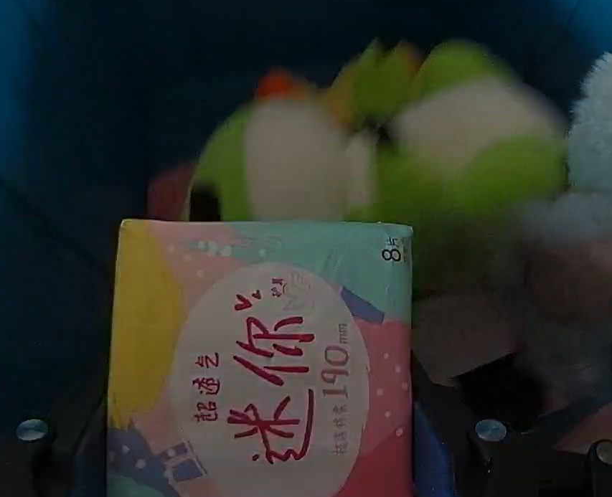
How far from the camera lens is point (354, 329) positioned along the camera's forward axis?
0.310ft

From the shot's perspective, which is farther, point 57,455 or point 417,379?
point 417,379

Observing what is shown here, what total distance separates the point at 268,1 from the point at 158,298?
13.49 inches

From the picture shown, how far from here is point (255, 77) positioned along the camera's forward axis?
421mm

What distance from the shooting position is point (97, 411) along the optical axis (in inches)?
3.21

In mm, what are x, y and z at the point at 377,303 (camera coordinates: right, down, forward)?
(16, 12, 97)

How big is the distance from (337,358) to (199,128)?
13.94 inches

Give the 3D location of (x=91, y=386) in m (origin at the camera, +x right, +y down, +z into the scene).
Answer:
(-0.048, 0.032, 0.088)

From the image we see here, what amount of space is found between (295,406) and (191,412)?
2.2 centimetres

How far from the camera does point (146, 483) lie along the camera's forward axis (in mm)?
79

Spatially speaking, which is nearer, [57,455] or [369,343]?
[57,455]

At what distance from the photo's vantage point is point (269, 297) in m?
0.094

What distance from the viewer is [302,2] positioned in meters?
0.351

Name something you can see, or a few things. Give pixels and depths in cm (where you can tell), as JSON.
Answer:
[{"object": "green plush", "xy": [402, 146]}, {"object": "pad pack", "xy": [262, 383], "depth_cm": 8.9}]

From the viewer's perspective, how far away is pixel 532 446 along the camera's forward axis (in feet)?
0.244

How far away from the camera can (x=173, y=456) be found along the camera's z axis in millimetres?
82

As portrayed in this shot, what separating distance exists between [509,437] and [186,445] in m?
0.066
